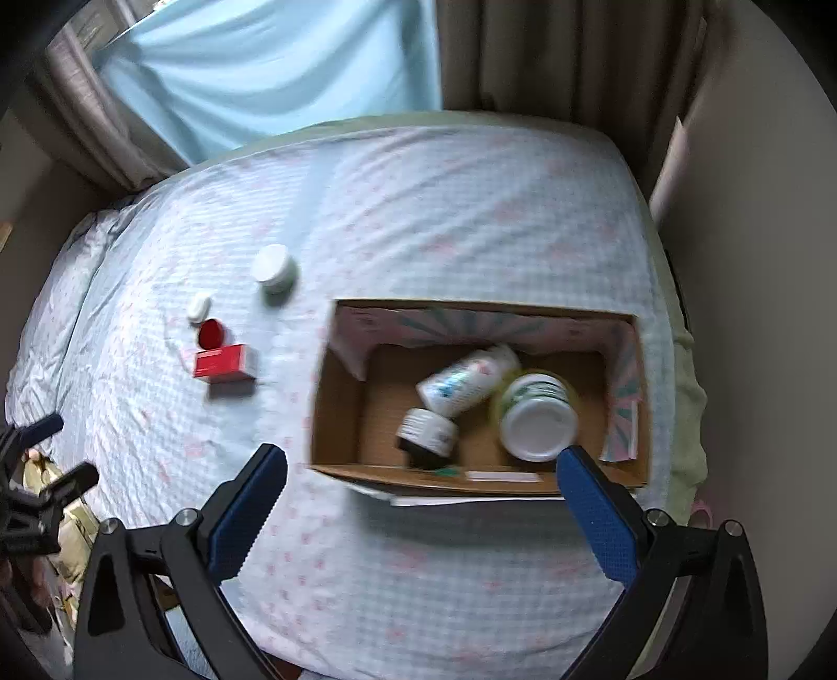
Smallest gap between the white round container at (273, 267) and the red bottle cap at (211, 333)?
8.9 centimetres
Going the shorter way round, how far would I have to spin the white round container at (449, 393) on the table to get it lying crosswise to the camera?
27 deg
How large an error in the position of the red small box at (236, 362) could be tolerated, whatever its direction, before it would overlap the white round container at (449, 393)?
24.0 centimetres
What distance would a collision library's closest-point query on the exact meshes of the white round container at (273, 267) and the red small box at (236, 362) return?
9.8 centimetres
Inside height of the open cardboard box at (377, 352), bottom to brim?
9.1 centimetres
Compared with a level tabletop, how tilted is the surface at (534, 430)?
33 deg
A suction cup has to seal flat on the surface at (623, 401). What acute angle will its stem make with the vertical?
90 deg
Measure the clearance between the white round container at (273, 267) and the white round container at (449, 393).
26.6 centimetres
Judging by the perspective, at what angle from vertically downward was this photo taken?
24 deg
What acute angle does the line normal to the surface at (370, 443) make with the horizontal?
88 deg
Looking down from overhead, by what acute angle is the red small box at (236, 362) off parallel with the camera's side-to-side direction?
4 deg
